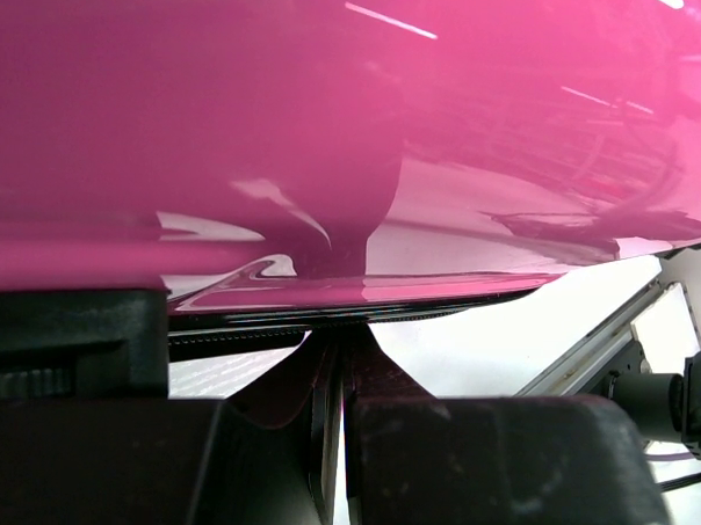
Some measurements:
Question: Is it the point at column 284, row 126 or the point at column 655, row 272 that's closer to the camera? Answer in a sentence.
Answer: Of the two, the point at column 284, row 126 and the point at column 655, row 272, the one nearest the camera is the point at column 284, row 126.

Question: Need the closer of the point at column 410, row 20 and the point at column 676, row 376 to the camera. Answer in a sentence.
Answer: Of the point at column 410, row 20 and the point at column 676, row 376, nearest the camera position is the point at column 410, row 20.

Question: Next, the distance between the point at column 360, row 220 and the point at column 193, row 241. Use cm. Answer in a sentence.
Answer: The 3D distance between the point at column 360, row 220 and the point at column 193, row 241 comes to 2.7 centimetres.

